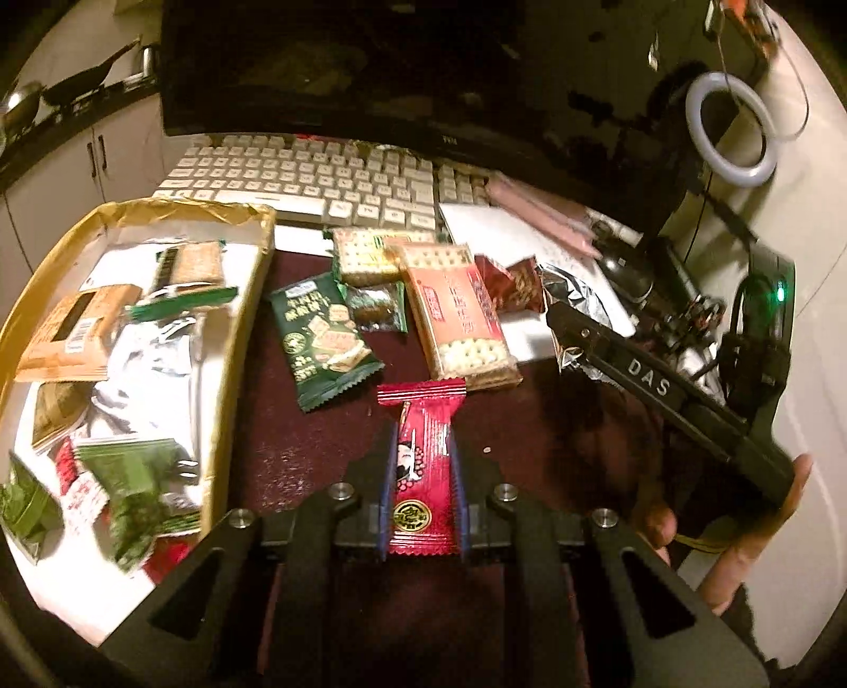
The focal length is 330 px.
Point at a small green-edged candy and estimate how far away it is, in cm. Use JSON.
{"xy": [377, 307], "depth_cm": 20.5}
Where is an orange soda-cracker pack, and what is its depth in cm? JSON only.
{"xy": [461, 318], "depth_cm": 20.7}
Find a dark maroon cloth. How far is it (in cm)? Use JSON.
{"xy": [297, 455], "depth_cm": 15.2}
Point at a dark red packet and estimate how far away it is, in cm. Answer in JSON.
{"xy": [508, 283], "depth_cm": 23.5}
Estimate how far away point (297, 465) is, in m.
0.149
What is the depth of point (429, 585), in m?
0.130
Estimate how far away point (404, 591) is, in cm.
12.5
